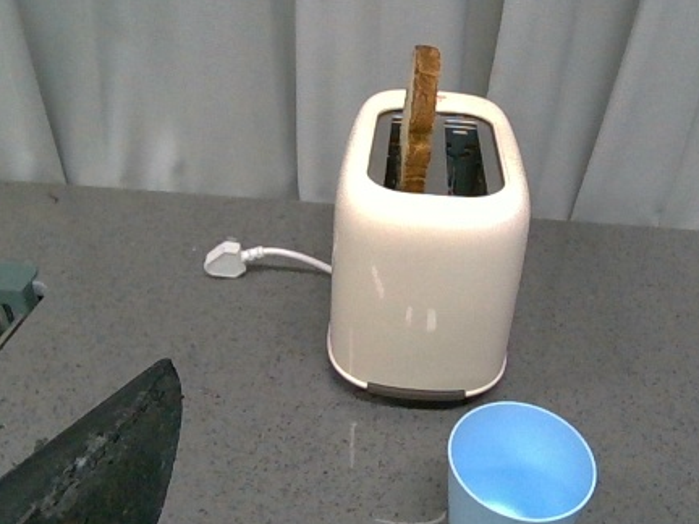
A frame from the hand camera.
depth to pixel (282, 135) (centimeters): 70.9
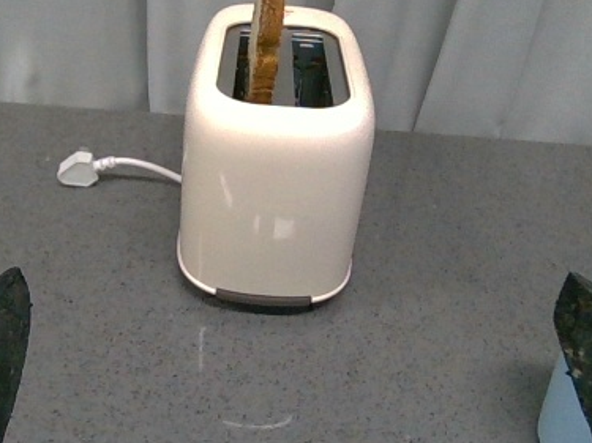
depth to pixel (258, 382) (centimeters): 43.3
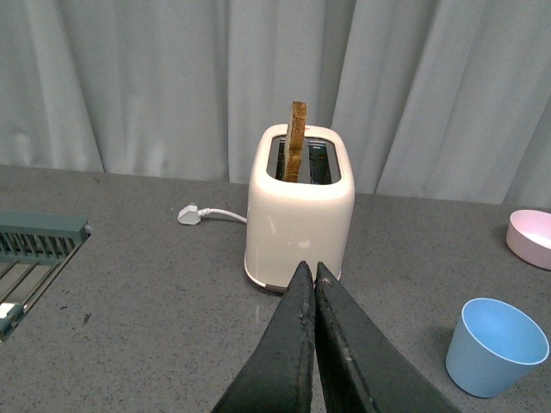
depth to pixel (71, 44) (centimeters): 60.1
